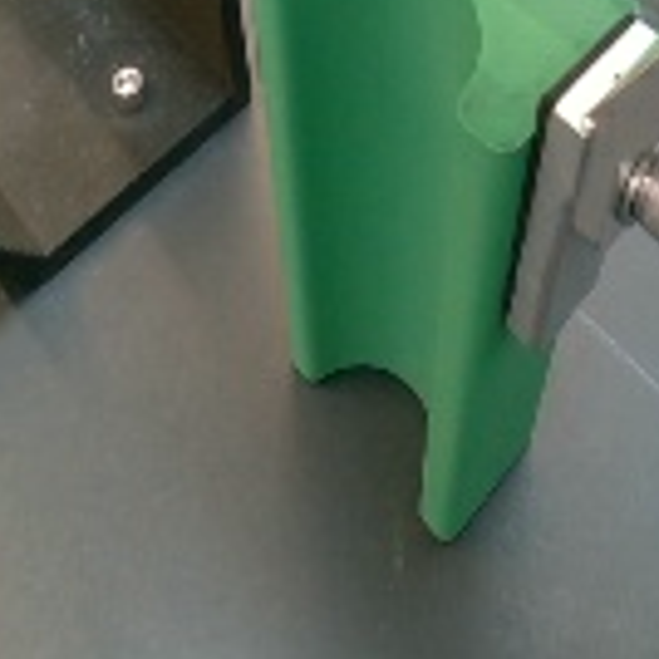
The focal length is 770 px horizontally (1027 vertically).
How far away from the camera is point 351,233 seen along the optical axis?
179 millimetres

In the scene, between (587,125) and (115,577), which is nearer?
(587,125)

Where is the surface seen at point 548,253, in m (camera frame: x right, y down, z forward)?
(0.035, -0.009, 0.121)

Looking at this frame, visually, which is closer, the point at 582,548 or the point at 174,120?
the point at 582,548

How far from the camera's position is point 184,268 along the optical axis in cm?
22.8

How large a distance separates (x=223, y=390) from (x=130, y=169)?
0.064 metres

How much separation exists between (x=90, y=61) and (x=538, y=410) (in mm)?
167

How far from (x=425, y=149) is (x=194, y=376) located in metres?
0.085

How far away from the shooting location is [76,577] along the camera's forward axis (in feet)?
0.625

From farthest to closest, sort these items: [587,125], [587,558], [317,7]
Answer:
[587,558] → [317,7] → [587,125]

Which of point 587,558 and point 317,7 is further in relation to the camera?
point 587,558

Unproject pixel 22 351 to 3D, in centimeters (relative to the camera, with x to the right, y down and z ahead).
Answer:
(-8.6, 0.5, 21.9)

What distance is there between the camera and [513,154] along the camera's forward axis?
0.359 ft

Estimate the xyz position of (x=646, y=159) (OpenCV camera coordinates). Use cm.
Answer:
(4.3, -1.7, 10.2)

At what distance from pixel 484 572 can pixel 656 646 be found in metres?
0.041

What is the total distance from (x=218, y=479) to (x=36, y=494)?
47 millimetres

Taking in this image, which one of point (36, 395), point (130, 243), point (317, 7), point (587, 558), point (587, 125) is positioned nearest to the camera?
point (587, 125)

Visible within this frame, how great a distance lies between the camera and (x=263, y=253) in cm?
23.0

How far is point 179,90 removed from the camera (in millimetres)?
250

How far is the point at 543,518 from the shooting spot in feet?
0.625

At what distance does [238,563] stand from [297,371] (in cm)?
4.3

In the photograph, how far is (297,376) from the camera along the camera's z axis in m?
0.211

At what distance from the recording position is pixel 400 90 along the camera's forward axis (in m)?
0.154
